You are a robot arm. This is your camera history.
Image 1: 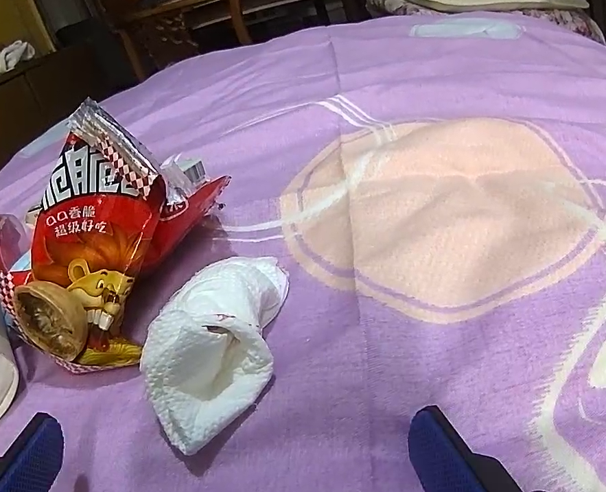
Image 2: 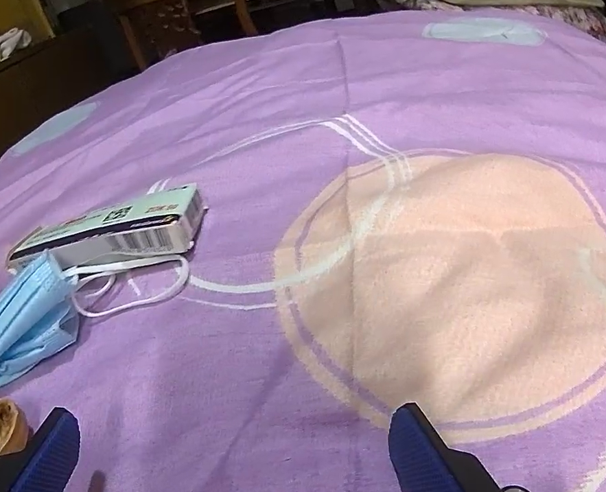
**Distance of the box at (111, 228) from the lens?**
18.0cm

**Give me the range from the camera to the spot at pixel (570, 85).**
27.5cm

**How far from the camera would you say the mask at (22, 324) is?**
14.4cm

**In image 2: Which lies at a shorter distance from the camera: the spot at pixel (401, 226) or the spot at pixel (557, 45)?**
The spot at pixel (401, 226)

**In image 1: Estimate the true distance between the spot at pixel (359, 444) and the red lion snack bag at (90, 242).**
11.2cm

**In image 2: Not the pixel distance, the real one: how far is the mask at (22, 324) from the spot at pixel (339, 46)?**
42.2cm

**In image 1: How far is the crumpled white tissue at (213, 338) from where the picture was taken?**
11.4cm

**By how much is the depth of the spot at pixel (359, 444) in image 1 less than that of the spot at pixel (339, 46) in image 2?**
33.8cm

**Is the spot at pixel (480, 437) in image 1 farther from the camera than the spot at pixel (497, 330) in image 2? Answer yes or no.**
No

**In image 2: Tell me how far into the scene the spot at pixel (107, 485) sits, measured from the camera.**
10.9cm

